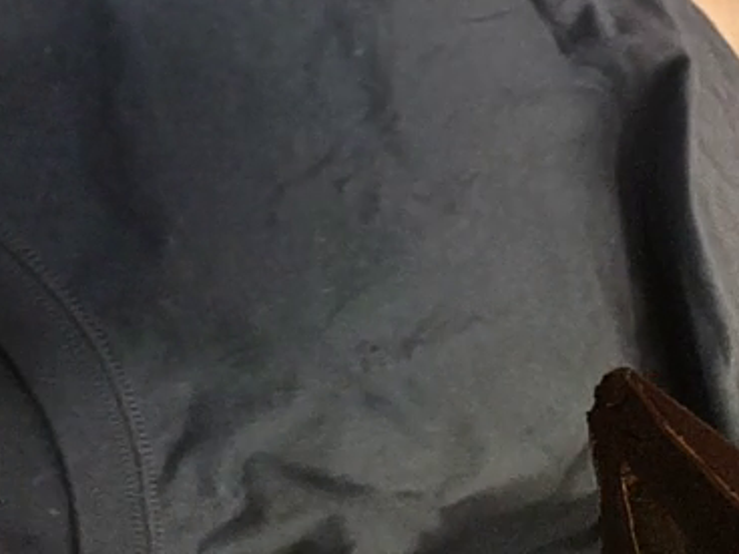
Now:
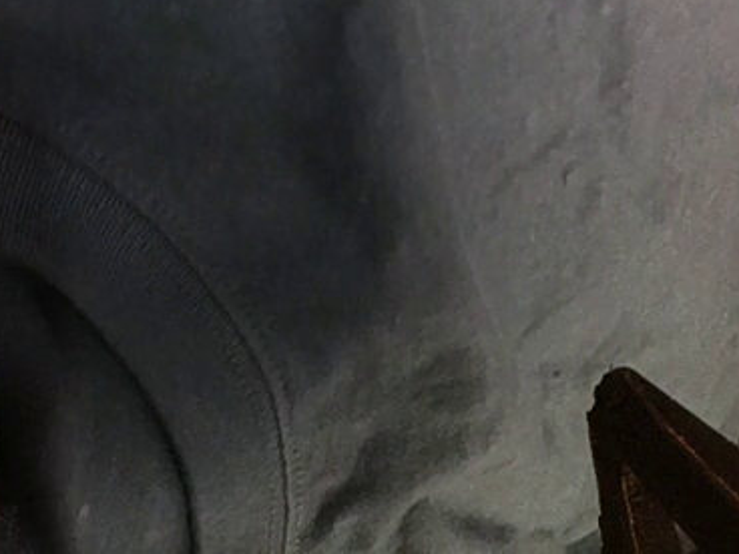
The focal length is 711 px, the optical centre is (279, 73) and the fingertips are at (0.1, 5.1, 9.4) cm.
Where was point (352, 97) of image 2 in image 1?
[125, 143]
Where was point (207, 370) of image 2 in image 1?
[51, 343]
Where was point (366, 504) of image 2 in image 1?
[199, 450]
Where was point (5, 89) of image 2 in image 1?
out of view
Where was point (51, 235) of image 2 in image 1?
out of view
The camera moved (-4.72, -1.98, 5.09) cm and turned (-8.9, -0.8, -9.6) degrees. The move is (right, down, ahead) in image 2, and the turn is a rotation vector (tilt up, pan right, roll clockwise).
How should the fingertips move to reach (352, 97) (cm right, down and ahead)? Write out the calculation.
Match in image 1: (125, 143)
Lens distortion: small
Without the rotation = (125, 143) rotated by (8.9, 0.8, 9.6) degrees = (135, 7)
Shift in x = 135 − 352 = -217 px
Pixels from centre = 135 − 279 = -144 px
Depth = (focal length × move right − pixels from centre × move ahead) / shift = (711 × (-4.72) − (-144) × 5.09) / (-217) = (-3355.92 − (-732.96)) / (-217) = -2622.96 / (-217) = 12.1 cm
Right of the camera = (x − centre x) × depth / focal length = (352 − 279) × 12.1 / 711 = 1.2 cm
Down from the camera = (y − centre y) × depth / focal length = (97 − 73) × 12.1 / 711 = 0.4 cm
From the fingertips = (right, down, depth) − fingertips = (1.2, 0.4, 12.1) − (0.1, 5.1, 9.4) = (1.1, -4.7, 2.7) cm
Is that point where the fingertips would close? no
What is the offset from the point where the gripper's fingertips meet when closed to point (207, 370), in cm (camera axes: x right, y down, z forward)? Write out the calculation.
Match in image 1: (51, 343)
Lens distortion: significant, but it mostly cancels in the depth
Without the rotation = (51, 343) rotated by (8.9, 0.8, 9.6) degrees = (40, 184)
Shift in y = 184 − 370 = -186 px
Pixels from centre = 184 − 73 = 111 px
Depth = (focal length × move down − pixels from centre × move ahead) / shift = (711 × (-1.98) − 111 × 5.09) / (-186) = (-1407.78 − 564.99) / (-186) = -1972.77 / (-186) = 10.6 cm
Right of the camera ≈ -1.1 cm
Down from the camera ≈ 4.7 cm
From the fingertips = (right, down, depth) − fingertips = (-1.1, 4.7, 10.6) − (0.1, 5.1, 9.4) = (-1.2, -0.4, 1.2) cm
Is that point where the fingertips would close? maybe
